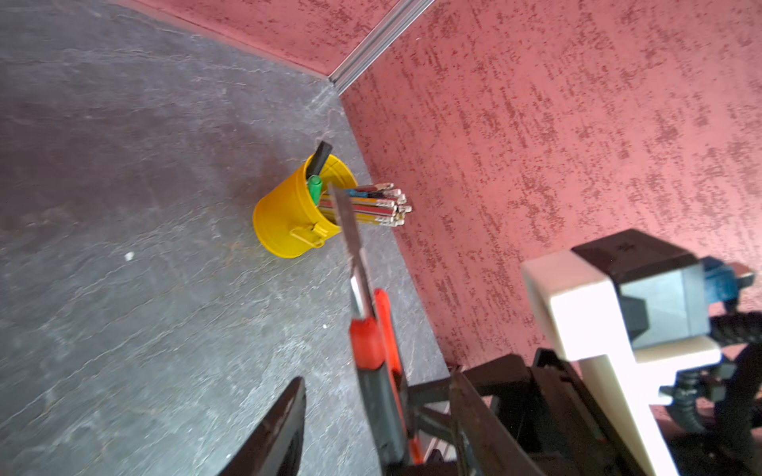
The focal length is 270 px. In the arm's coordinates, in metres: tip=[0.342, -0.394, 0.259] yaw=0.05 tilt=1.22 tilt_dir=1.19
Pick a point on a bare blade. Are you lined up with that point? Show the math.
Bare blade: at (363, 285)
Where the gripper would land, going straight down: (162, 407)
Error right in the picture ≈ -0.009 m, ignoring height (the point only appears right of the landing spot because of the viewpoint)
Error up in the picture ≈ 0.034 m
Picture right, in the arm's axes = (cos(yaw), sin(yaw)) = (cos(0.05), sin(0.05)) = (0.999, 0.050)
Picture up, in the arm's axes = (-sin(yaw), cos(yaw)) = (-0.050, 0.999)
Move = error right * picture right + error up * picture up = -0.009 * (0.999, 0.050) + 0.034 * (-0.050, 0.999) = (-0.011, 0.034) m
Goal = tip + move = (0.342, -0.394) + (-0.011, 0.034) = (0.331, -0.360) m
Distance to move = sqrt((-0.011)^2 + 0.034^2) = 0.036 m
Lined up (within 0.02 m)? 0.036 >= 0.02, so no
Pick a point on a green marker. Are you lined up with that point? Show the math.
Green marker: at (313, 184)
Where the gripper would land, going straight down: (162, 407)
Error right in the picture ≈ 0.037 m
Error up in the picture ≈ 0.185 m
Picture right, in the arm's axes = (cos(yaw), sin(yaw)) = (cos(0.05), sin(0.05)) = (0.999, 0.050)
Picture up, in the arm's axes = (-sin(yaw), cos(yaw)) = (-0.050, 0.999)
Move = error right * picture right + error up * picture up = 0.037 * (0.999, 0.050) + 0.185 * (-0.050, 0.999) = (0.028, 0.187) m
Goal = tip + move = (0.342, -0.394) + (0.028, 0.187) = (0.370, -0.207) m
Distance to move = sqrt(0.028^2 + 0.187^2) = 0.189 m
Lined up (within 0.02 m)? 0.189 >= 0.02, so no
